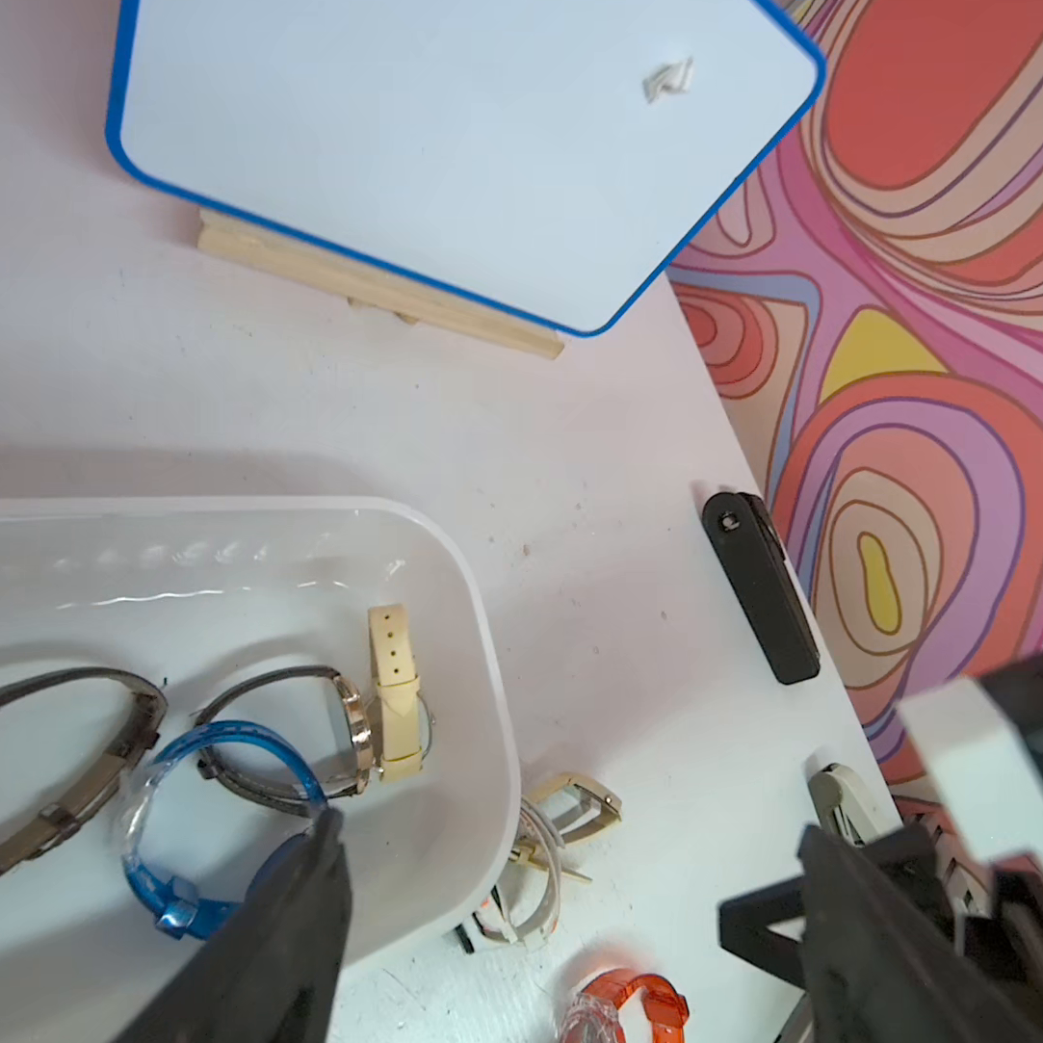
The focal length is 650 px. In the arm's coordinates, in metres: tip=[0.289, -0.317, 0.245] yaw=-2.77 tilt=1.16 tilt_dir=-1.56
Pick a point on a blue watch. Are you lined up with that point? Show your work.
Blue watch: pixel (228, 743)
Going straight down, the gripper lands at: (196, 918)
Gap right in the image ≈ -0.005 m (measured parallel to the ground, though from here the point appears right of the landing spot)
Gap up in the image ≈ 0.058 m
Image right, in the arm's axes = (cos(yaw), sin(yaw)) = (cos(-2.77), sin(-2.77)) = (-0.932, -0.363)
Image up, in the arm's axes = (-sin(yaw), cos(yaw)) = (0.363, -0.932)
Move = gap right · image right + gap up · image up = -0.005 · (-0.932, -0.363) + 0.058 · (0.363, -0.932) = (0.026, -0.052) m
Goal = tip + move = (0.289, -0.317) + (0.026, -0.052) = (0.315, -0.369) m
Length of the move = √(0.026² + (-0.052)²) = 0.058 m
Lined up (within 0.02 m)? 0.058 ≥ 0.02, so no
